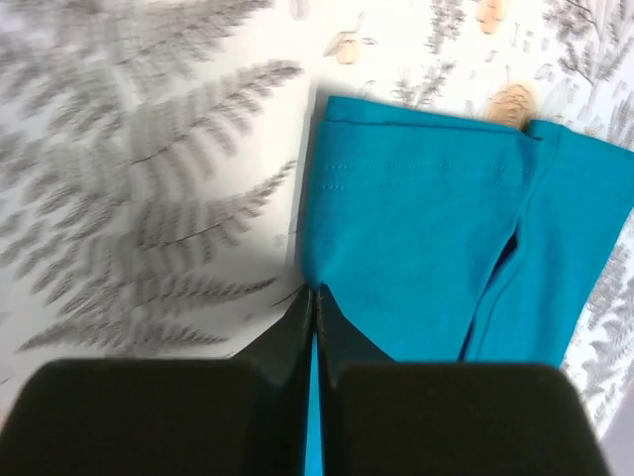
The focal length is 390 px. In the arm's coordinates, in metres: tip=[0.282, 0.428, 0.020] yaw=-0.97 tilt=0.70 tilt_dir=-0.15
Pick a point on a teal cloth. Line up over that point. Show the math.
Teal cloth: pixel (421, 197)
Going straight down, the gripper lands at: (311, 290)
Error right in the image: about 0.050 m
Error up in the image: about 0.031 m
Image right, in the arm's axes = (cos(yaw), sin(yaw)) = (cos(-0.97), sin(-0.97)) = (0.565, -0.825)
Image up, in the arm's axes = (-sin(yaw), cos(yaw)) = (0.825, 0.565)
Move = error right * image right + error up * image up = 0.050 * (0.565, -0.825) + 0.031 * (0.825, 0.565) = (0.054, -0.024) m
Target = tip + move = (0.282, 0.428) + (0.054, -0.024) = (0.336, 0.404) m
Length of the move = sqrt(0.054^2 + (-0.024)^2) = 0.059 m
Lined up before moving (within 0.02 m)? 0.059 >= 0.02, so no
